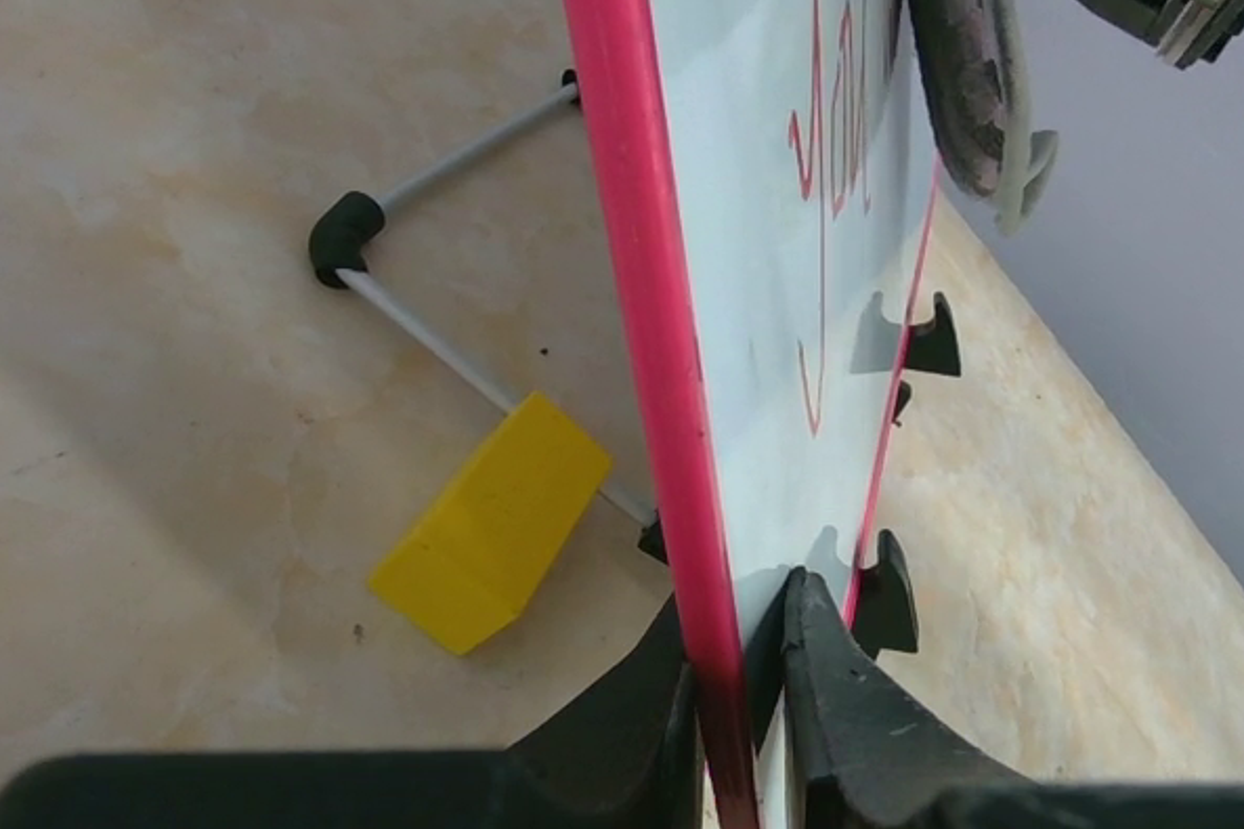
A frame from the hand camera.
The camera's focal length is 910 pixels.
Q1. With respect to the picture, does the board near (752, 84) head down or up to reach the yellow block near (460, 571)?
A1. Down.

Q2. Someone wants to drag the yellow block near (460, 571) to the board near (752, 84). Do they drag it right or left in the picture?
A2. Right.

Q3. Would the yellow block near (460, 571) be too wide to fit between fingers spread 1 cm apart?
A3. Yes.

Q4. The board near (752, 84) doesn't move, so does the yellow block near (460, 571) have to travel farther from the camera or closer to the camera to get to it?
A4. Closer.

